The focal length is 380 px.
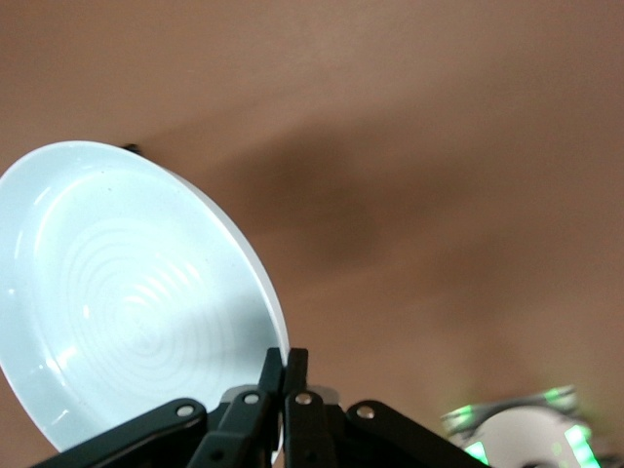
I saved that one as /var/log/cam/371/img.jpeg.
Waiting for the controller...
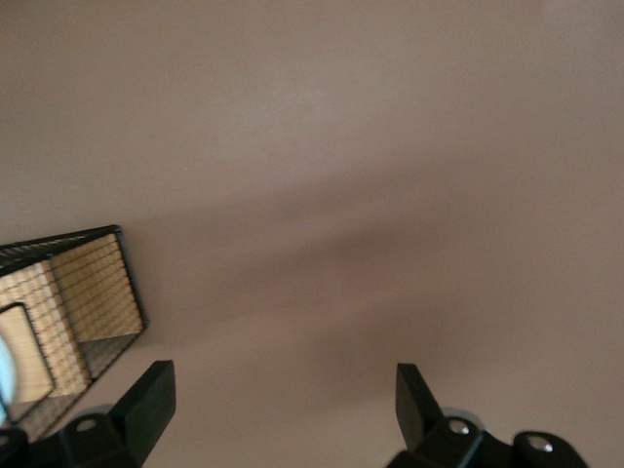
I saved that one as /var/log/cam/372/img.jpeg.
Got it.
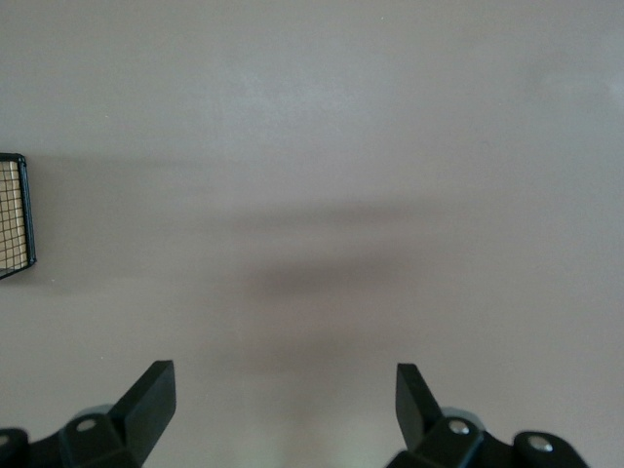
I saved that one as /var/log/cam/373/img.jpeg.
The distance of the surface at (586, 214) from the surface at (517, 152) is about 14.8 cm.
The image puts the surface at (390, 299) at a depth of 57.8 cm.
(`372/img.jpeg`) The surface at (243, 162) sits 51.1 cm from the camera.
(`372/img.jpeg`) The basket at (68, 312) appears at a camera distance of 42.5 cm.
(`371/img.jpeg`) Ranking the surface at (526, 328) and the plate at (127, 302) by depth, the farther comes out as the surface at (526, 328).
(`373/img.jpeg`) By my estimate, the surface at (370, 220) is 55.0 cm from the camera.
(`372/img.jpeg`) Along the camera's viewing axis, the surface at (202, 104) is 49.5 cm out.
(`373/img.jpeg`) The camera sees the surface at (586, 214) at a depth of 56.0 cm.
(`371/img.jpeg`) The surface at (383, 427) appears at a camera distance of 10.3 cm.
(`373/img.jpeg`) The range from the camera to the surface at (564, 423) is 63.8 cm.
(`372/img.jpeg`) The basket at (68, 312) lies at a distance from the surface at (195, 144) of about 25.5 cm.
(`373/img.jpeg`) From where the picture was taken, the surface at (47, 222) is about 53.3 cm away.
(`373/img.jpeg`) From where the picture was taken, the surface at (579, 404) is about 63.1 cm away.
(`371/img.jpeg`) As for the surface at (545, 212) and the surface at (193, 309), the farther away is the surface at (545, 212).
